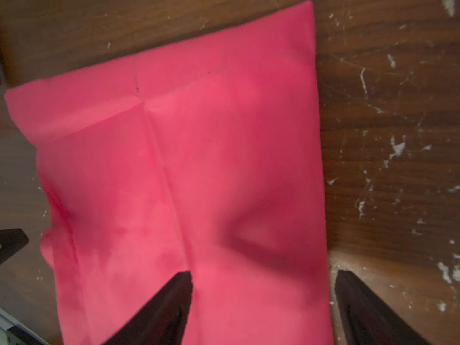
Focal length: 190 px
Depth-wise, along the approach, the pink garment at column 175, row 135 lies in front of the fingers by four centimetres.
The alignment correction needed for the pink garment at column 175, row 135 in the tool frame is five centimetres left and six centimetres up.
